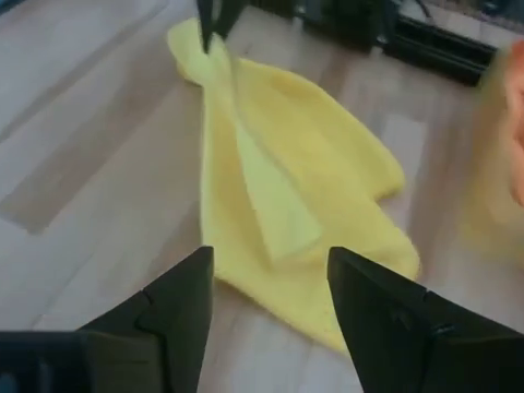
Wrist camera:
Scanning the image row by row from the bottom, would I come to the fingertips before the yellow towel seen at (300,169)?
yes
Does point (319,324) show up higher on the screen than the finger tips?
no
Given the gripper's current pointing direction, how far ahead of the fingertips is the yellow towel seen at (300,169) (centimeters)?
approx. 20.7 cm
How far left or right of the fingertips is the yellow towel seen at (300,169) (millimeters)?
44 mm to the right
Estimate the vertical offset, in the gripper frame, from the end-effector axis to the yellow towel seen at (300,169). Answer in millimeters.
30 mm down
